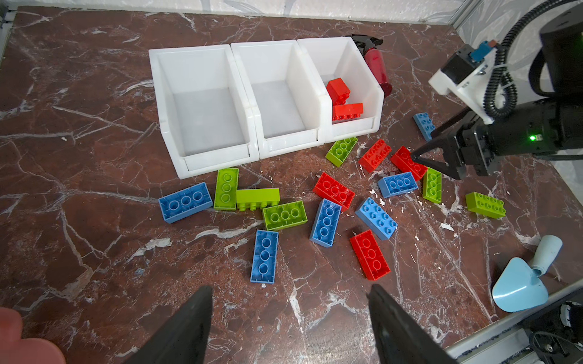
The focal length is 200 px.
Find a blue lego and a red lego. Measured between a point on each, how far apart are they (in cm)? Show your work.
Blue lego: pixel (371, 214), depth: about 33.9 cm
Red lego: pixel (369, 254), depth: about 32.0 cm
Difference across the image: about 5.7 cm
Depth difference = 33.9 - 32.0 = 1.9 cm
Straight-line distance = sqrt(difference across the image^2 + depth difference^2) = sqrt(5.7^2 + 1.9^2) = 6.0 cm
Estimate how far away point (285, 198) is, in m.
0.344
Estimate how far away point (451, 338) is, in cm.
31.1
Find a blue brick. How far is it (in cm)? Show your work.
Location: (191, 200)
Edge pixels: (181, 191), (190, 215)
Size in the image = sqrt((190 - 181)^2 + (215 - 191)^2) = 26 px
Actual size: about 3.9 cm
Depth = focal length * actual size / size in the image = 200 * 3.9 / 26 = 30.0 cm
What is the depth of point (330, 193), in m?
0.342
